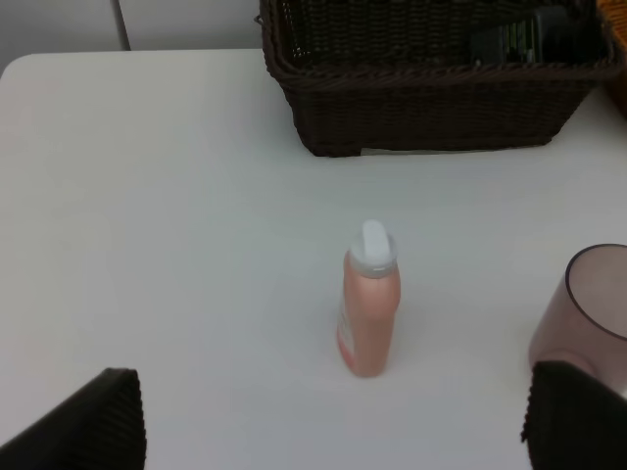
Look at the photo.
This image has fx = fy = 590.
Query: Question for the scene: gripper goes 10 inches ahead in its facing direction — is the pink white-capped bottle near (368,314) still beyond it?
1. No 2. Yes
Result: 1. No
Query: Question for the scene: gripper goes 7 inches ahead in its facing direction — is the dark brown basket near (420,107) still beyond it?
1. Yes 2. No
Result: 1. Yes
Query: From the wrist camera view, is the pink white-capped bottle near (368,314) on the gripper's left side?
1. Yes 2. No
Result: 2. No
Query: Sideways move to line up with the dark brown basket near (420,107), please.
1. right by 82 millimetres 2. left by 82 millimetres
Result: 1. right by 82 millimetres
